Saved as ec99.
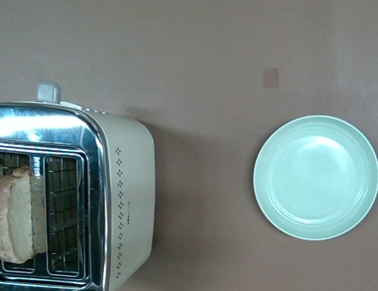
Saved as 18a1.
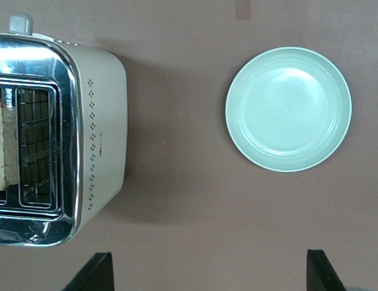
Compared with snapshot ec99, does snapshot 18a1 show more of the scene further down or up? down
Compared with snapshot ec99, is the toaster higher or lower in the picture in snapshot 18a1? higher
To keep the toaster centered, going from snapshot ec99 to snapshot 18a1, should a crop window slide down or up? up
